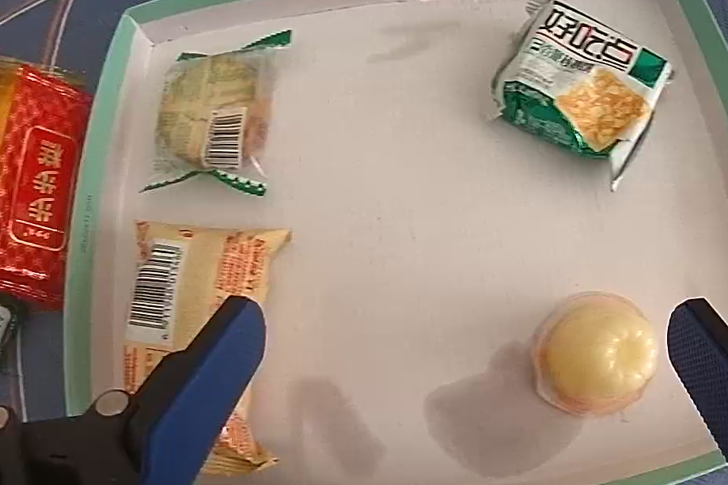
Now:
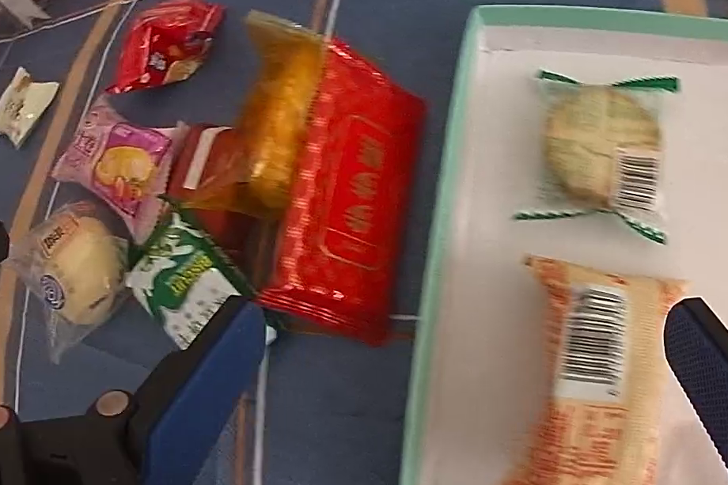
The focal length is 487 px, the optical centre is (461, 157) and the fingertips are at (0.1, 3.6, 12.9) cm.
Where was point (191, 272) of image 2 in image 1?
out of view
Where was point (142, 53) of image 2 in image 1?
out of view
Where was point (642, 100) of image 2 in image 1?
[242, 61]
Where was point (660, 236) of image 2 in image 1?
[259, 189]
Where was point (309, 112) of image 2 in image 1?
[4, 130]
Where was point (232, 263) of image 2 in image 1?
out of view
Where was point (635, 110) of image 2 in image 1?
[233, 71]
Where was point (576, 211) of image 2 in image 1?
[181, 176]
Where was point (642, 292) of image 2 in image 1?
[204, 243]
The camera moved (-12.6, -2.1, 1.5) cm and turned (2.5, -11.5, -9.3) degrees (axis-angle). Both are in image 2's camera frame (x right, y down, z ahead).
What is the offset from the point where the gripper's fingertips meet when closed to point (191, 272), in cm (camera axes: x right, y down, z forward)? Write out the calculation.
Same point in image 1: out of view, so can't triangulate
Estimated depth ≈ 16.6 cm
Right of the camera ≈ -10.6 cm
Down from the camera ≈ 4.5 cm
Offset = (right, down, depth) - fingertips = (-10.6, 4.5, 16.6) - (0.1, 3.6, 12.9) = (-10.7, 0.9, 3.7) cm
Between the fingers? no
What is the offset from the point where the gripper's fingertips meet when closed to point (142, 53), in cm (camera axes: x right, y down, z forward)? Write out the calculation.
Same point in image 1: out of view, so can't triangulate
Estimated depth ≈ 23.9 cm
Right of the camera ≈ -18.9 cm
Down from the camera ≈ -6.2 cm
Offset = (right, down, depth) - fingertips = (-18.9, -6.2, 23.9) - (0.1, 3.6, 12.9) = (-19.0, -9.8, 11.0) cm
Between the fingers? no
